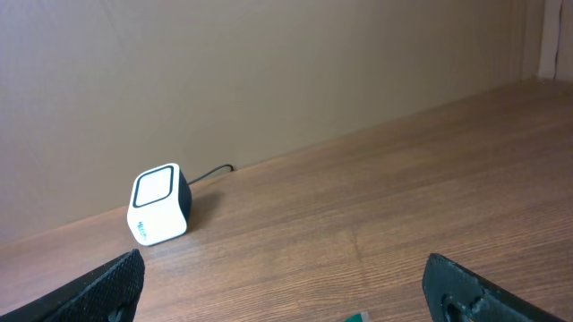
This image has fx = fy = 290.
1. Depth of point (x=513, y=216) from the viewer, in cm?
Point (x=513, y=216) appears at a camera distance of 30.9 cm.
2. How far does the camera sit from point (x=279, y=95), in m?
The camera sees point (x=279, y=95) at a depth of 0.579 m.
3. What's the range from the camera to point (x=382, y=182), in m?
The range from the camera to point (x=382, y=182) is 0.433 m.
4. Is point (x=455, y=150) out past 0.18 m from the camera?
Yes.
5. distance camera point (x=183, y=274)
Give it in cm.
Point (x=183, y=274) lies at roughly 39.4 cm from the camera.
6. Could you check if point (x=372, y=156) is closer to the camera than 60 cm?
Yes.
